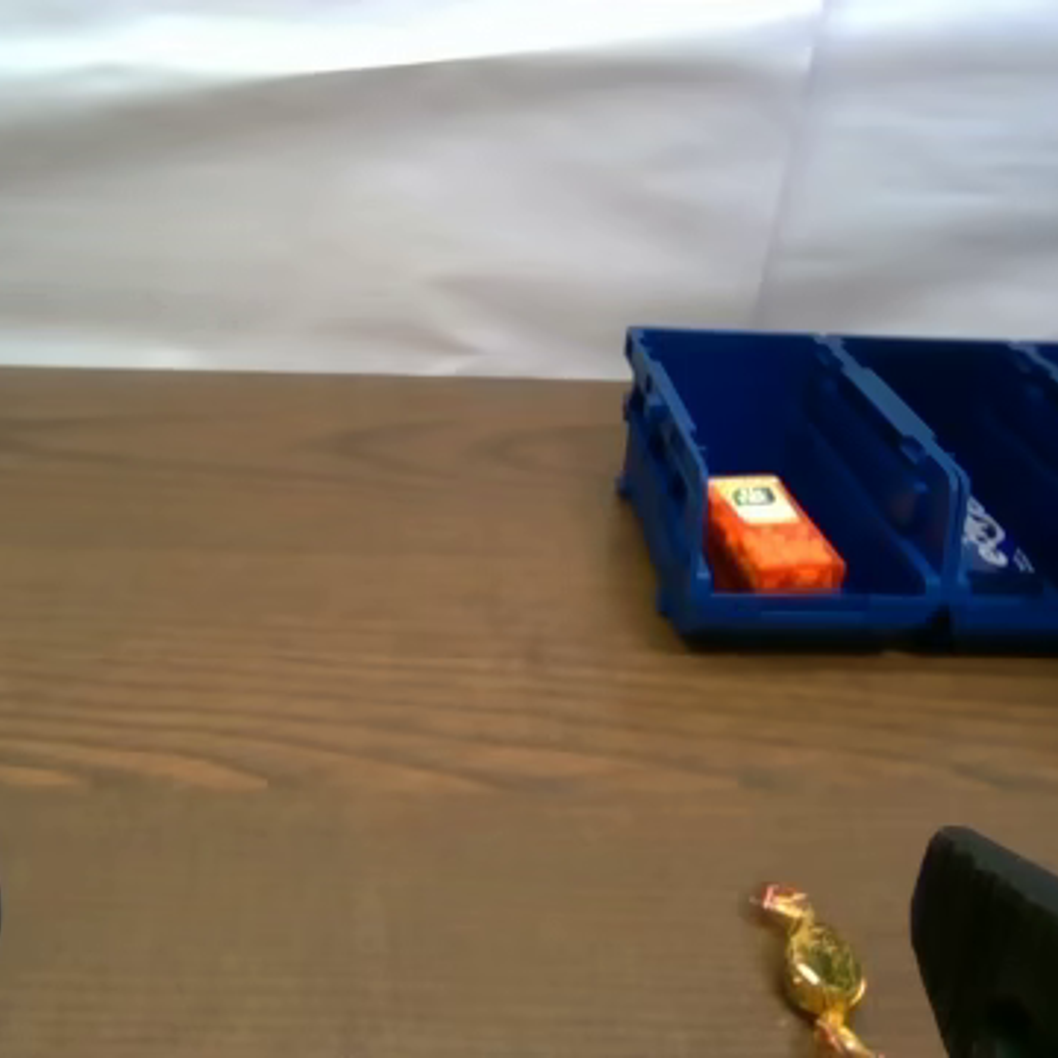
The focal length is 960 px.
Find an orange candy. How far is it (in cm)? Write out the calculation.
Pixel: (771, 553)
Edge pixels: (706, 534), (824, 534)
Apparent size = 824 - 706 = 118 px
True size ≈ 4.6 cm
Depth = focal length · true size / apparent size = 960 · 4.6 / 118 = 37.4 cm
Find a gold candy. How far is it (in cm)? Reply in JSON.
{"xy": [824, 983], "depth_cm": 25.5}
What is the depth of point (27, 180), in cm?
54.3
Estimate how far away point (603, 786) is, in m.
0.32
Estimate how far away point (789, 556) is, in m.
0.37
